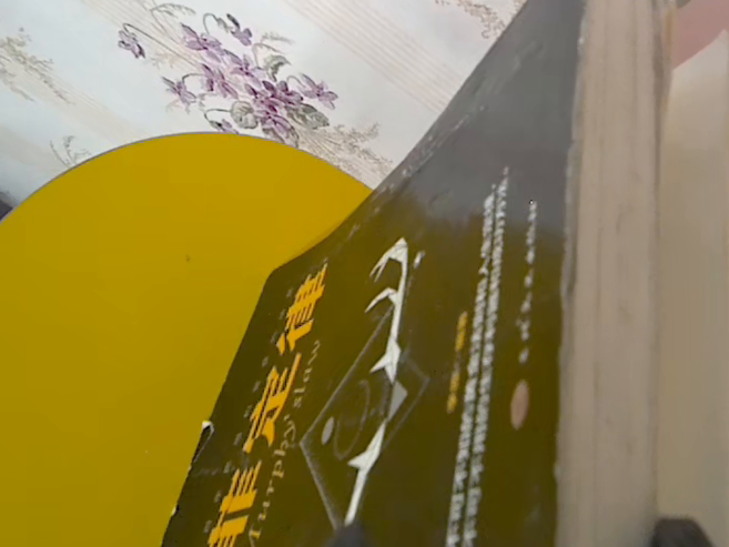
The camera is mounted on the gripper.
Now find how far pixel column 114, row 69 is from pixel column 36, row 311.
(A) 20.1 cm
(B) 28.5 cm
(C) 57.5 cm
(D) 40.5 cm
B
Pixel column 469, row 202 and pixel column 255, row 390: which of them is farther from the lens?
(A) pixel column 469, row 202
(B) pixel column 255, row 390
B
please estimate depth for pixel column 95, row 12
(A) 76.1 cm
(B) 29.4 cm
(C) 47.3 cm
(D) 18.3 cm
C
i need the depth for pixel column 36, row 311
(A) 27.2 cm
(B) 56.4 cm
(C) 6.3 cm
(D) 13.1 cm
A
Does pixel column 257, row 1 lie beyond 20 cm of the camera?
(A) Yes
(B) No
A
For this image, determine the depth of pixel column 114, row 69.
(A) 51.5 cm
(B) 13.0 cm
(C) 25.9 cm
A
